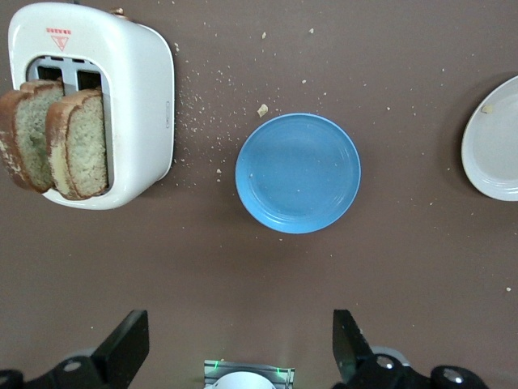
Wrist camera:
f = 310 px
Input: In photo terms, if a rope tied to the white toaster is pulled leftwards, does the white toaster move toward the centre or away from the centre?
Output: away from the centre
Input: Which gripper side, left or right, should face the white toaster for a sideways push, as the camera sees it?
Output: left
